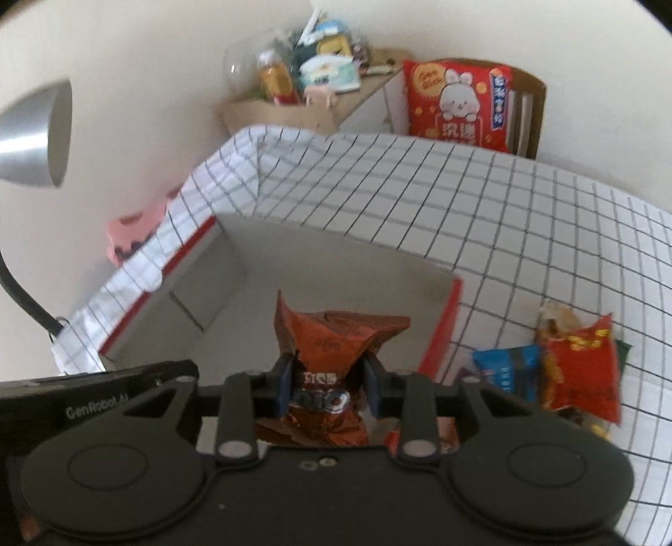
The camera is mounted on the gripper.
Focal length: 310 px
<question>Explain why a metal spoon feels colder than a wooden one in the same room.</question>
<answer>Metal conducts heat away from your hand faster than wood does.</answer>
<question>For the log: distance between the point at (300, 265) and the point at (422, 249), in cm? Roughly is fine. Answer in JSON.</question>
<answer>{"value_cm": 15}</answer>
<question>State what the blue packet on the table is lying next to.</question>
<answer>The blue packet is lying next to a shiny red packet.</answer>
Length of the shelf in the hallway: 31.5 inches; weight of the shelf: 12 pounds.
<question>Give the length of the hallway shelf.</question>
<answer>31.5 inches</answer>
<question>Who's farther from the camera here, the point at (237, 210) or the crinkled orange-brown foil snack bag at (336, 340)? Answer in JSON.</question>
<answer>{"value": "point at (237, 210)"}</answer>
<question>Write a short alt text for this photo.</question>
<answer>Robot gripper holding a snack bag over an open box</answer>
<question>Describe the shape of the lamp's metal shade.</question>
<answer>Roughly a cone, like a bell</answer>
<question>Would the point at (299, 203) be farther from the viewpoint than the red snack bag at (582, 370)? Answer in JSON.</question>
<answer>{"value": true}</answer>
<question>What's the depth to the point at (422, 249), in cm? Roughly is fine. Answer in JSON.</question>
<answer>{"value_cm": 37}</answer>
